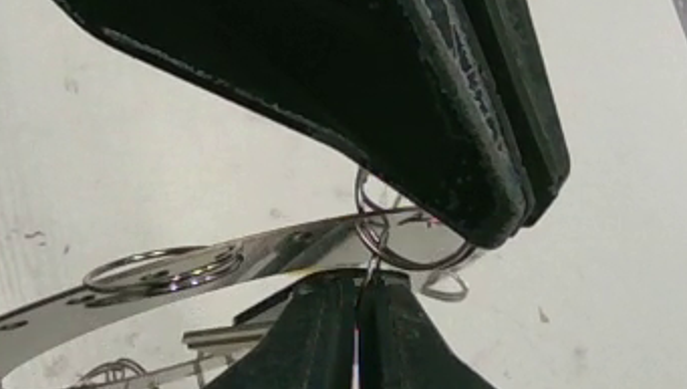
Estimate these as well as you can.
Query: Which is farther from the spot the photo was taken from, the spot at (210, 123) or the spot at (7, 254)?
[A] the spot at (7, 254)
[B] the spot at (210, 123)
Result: [B] the spot at (210, 123)
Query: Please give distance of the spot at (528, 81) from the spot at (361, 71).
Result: 2.3 cm.
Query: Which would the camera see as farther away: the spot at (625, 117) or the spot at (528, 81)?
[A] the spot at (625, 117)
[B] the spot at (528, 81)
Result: [A] the spot at (625, 117)
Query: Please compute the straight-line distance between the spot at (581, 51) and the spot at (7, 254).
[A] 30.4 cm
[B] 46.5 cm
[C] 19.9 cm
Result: [B] 46.5 cm
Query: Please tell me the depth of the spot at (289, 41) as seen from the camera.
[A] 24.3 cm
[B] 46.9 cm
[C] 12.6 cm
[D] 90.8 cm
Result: [C] 12.6 cm
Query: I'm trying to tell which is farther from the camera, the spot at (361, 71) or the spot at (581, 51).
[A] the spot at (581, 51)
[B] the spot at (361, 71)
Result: [A] the spot at (581, 51)
